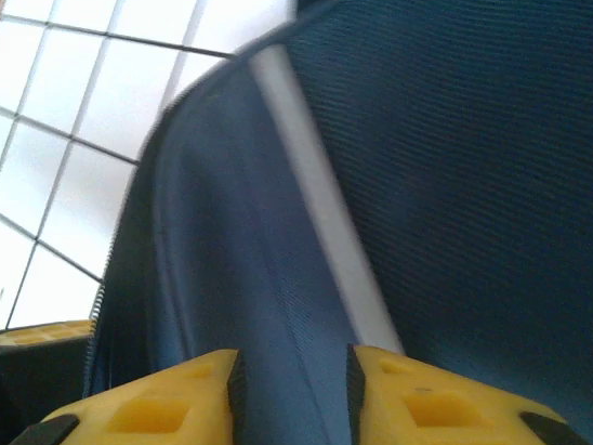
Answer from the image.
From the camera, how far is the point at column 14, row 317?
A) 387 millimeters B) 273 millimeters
A
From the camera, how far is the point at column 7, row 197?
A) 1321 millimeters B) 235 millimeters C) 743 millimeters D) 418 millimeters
D
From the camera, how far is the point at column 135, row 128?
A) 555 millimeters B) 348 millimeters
B
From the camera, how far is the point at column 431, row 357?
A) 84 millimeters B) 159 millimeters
B
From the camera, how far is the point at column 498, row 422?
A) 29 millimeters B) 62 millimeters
B
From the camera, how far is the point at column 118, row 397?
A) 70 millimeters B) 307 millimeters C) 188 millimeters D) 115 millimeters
A
